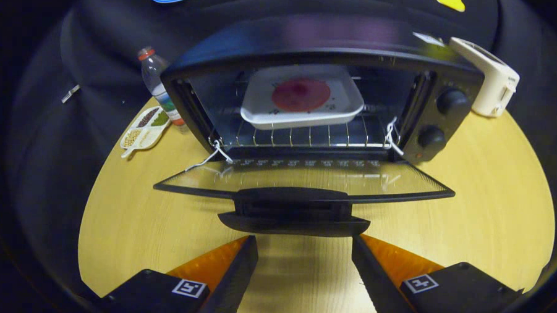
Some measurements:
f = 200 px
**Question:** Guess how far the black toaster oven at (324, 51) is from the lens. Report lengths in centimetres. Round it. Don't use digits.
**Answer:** thirteen centimetres

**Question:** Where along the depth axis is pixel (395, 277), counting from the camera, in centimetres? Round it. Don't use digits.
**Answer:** seven centimetres

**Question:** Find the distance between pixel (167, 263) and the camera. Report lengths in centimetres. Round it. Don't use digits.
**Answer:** twenty-one centimetres

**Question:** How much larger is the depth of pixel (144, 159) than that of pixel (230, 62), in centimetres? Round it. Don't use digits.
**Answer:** twenty-two centimetres

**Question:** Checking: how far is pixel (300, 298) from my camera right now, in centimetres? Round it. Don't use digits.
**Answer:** sixteen centimetres

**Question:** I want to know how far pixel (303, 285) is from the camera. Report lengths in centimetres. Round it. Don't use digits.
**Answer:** seventeen centimetres

